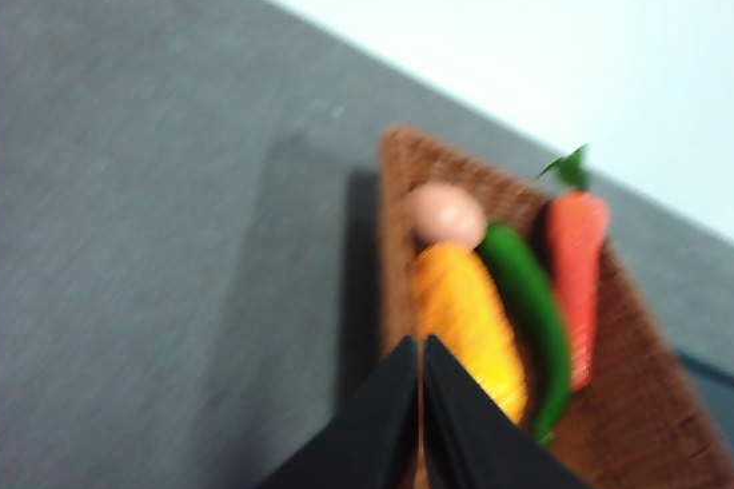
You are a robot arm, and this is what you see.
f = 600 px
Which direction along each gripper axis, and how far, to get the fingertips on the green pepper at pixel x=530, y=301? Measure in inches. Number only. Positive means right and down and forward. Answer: [+2.7, +4.8, +9.4]
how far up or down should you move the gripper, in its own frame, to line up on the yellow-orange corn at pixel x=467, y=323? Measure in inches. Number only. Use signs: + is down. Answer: +3.3
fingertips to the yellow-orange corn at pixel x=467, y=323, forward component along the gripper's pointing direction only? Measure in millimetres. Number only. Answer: 148
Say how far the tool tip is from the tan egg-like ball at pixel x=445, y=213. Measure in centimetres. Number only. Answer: 28.0
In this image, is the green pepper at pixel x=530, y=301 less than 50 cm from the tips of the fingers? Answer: yes
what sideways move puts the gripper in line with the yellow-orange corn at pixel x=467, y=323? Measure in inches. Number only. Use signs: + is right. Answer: +0.8
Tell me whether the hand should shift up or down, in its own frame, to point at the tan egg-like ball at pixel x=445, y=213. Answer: down
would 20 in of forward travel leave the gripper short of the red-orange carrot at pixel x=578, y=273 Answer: no
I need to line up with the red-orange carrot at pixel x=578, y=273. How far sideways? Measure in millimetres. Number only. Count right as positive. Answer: +106
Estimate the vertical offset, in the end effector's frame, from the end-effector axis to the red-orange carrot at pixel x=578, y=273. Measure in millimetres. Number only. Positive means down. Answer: +116
